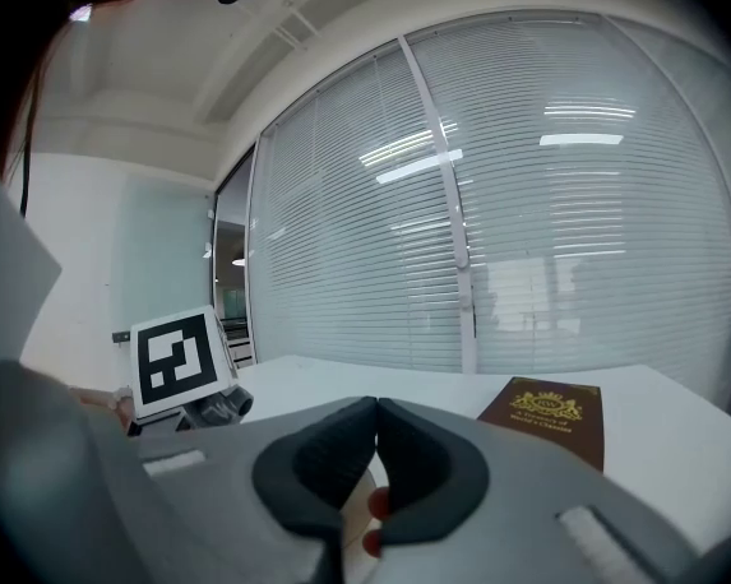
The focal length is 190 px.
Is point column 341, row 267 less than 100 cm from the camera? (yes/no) Yes
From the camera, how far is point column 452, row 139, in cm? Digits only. 47.9
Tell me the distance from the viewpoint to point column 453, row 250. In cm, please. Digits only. 49.1
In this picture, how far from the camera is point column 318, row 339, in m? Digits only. 0.752
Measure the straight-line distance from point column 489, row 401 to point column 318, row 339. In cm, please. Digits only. 62.8
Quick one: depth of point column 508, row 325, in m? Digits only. 0.414
